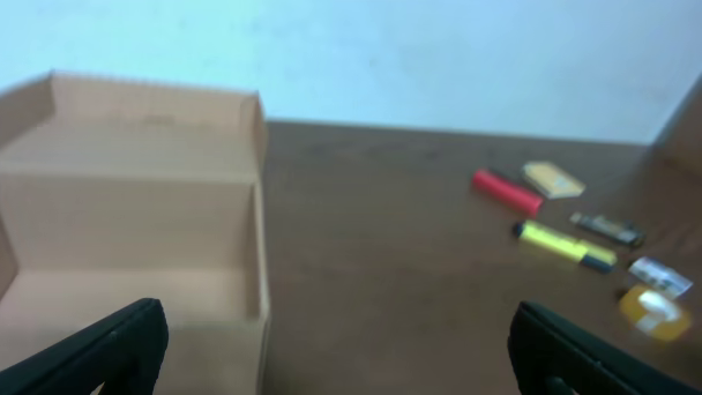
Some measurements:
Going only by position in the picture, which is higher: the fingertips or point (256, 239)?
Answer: Point (256, 239).
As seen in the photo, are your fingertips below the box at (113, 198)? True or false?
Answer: True.
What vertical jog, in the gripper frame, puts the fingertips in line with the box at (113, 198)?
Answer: Down 61 millimeters.
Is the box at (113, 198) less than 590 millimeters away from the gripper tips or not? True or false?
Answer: True.
